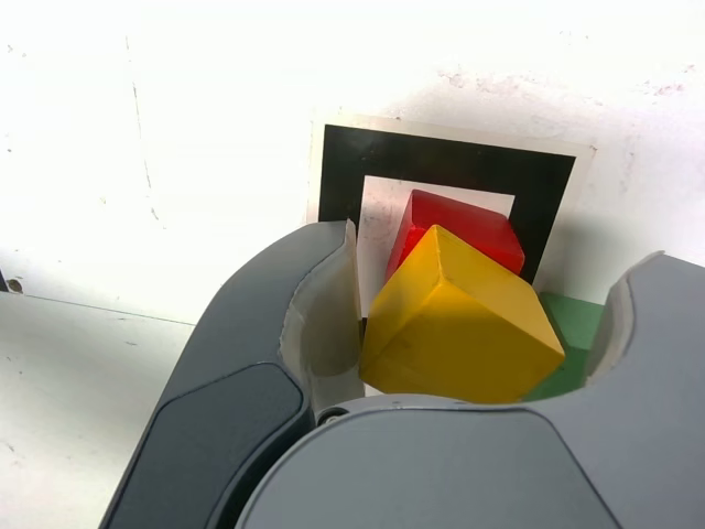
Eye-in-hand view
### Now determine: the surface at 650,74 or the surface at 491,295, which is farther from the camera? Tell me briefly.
The surface at 650,74 is the more distant one.

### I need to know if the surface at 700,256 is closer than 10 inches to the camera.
yes

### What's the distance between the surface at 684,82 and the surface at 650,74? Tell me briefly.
My estimate is 0.5 inches.

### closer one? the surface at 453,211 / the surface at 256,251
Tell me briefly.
The surface at 453,211 sits closer.

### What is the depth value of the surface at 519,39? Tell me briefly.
Depth: 5.8 inches.

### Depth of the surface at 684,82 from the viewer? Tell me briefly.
It's 5.8 inches away.

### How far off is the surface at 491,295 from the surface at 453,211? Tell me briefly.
It's about 2.3 inches.

